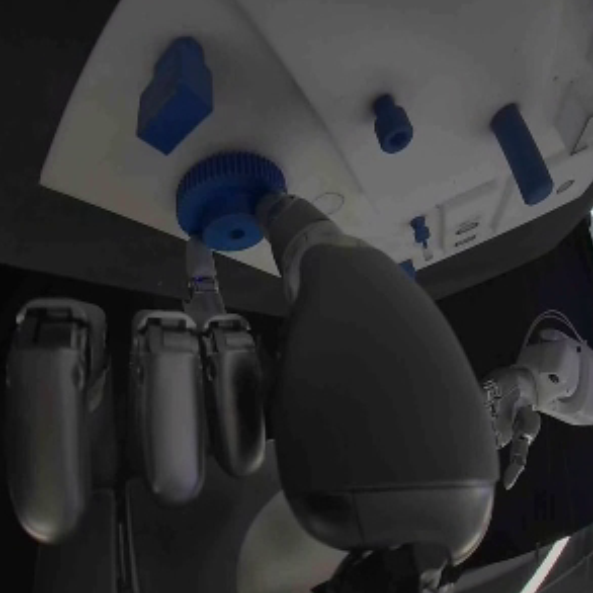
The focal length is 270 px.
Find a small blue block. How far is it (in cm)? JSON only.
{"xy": [175, 92], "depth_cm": 6.2}
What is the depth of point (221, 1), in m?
0.063
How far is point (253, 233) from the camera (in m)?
0.148
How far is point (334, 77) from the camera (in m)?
0.078
